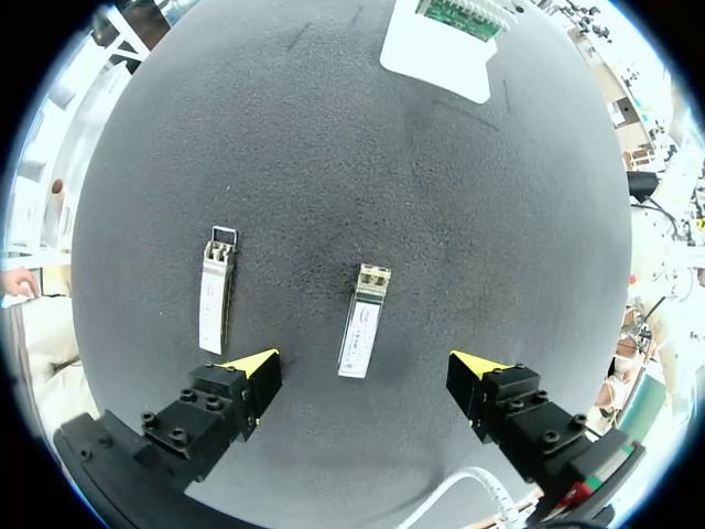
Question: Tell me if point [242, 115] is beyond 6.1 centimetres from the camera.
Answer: yes

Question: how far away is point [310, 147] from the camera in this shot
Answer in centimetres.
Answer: Estimated at 10.6 centimetres.

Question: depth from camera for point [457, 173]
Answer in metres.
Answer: Maybe 0.118 metres.

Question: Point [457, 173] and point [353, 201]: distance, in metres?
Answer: Close to 0.064 metres.

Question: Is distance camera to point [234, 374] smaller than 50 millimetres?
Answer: no

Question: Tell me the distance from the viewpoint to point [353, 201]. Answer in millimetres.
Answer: Close to 111 millimetres.

